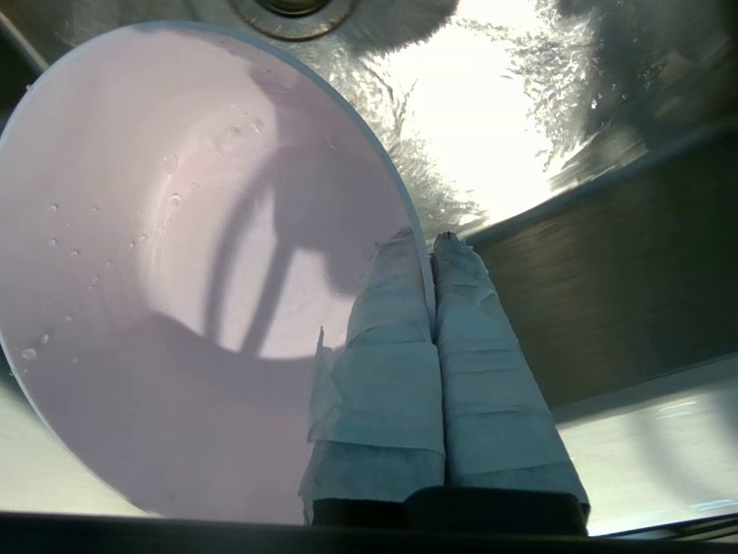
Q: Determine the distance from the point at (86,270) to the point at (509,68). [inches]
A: 13.8
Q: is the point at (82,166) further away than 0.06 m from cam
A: Yes.
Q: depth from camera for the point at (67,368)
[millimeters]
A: 143
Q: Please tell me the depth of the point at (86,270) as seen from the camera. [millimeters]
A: 148
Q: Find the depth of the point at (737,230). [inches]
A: 10.8
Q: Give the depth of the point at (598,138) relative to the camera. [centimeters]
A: 39.6
